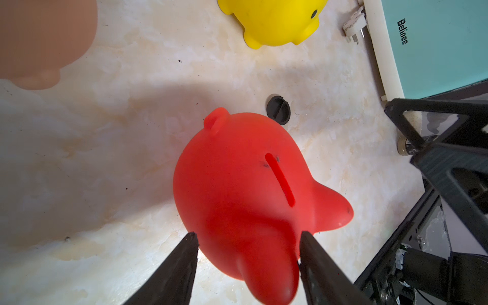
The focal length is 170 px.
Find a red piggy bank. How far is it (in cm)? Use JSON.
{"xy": [249, 197], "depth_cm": 9.4}
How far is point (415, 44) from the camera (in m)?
0.33
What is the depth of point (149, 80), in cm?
16.2
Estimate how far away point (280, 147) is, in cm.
10.8
